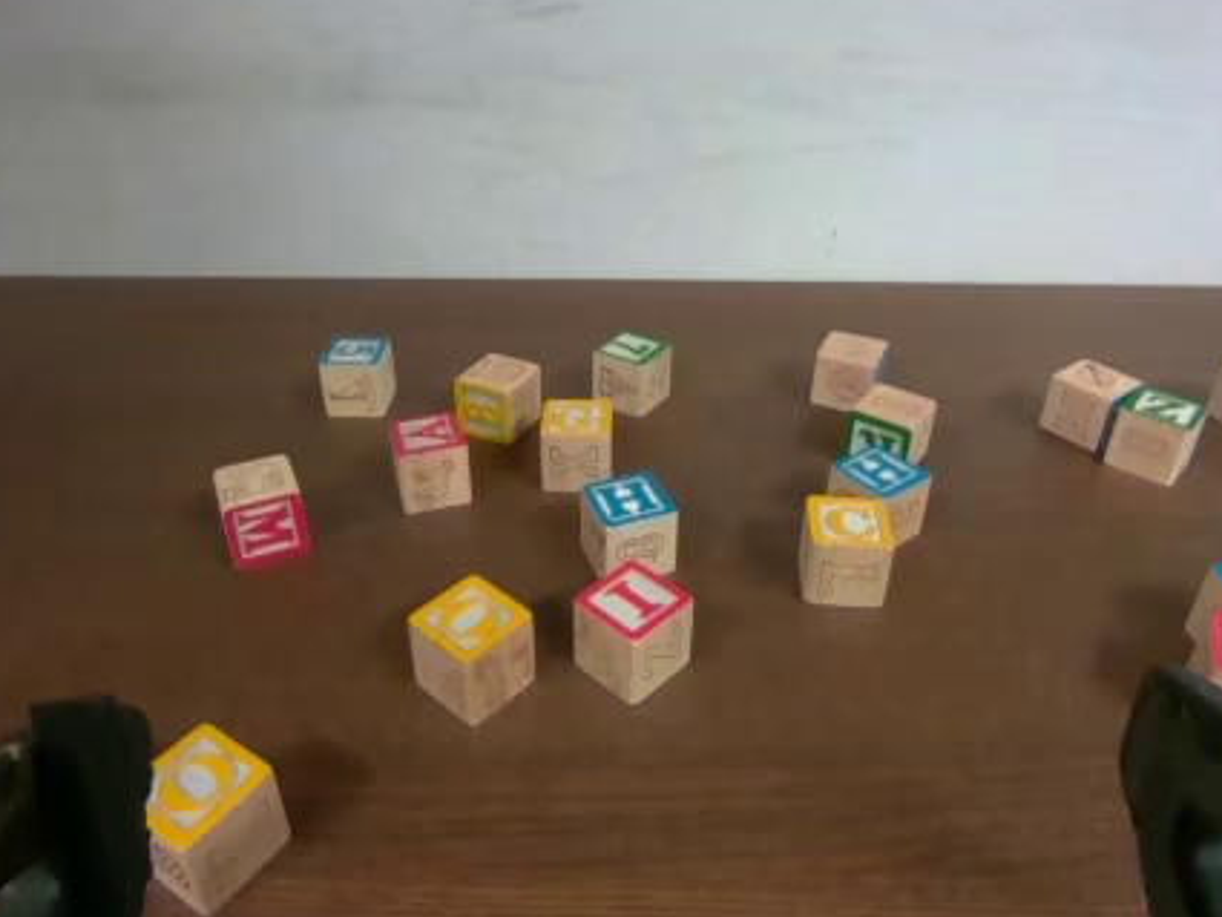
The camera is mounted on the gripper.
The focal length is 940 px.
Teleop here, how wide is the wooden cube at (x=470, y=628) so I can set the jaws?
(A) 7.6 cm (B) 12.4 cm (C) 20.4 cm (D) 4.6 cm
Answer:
(D)
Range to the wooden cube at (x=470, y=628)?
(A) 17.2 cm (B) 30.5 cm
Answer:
(B)
